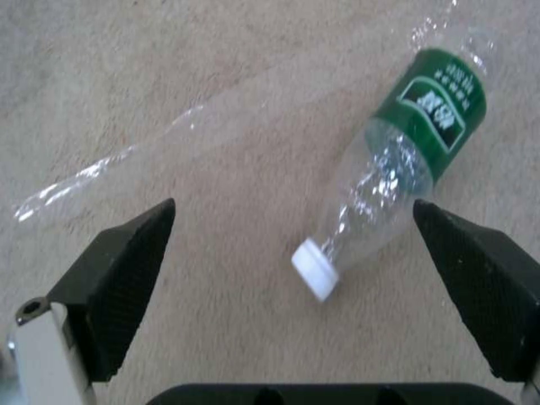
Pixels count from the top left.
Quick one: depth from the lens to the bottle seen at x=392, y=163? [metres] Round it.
I'd estimate 0.18 m.
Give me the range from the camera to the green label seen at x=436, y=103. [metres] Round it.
The depth is 0.18 m.
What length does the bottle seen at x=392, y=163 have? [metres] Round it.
Maybe 0.21 m.
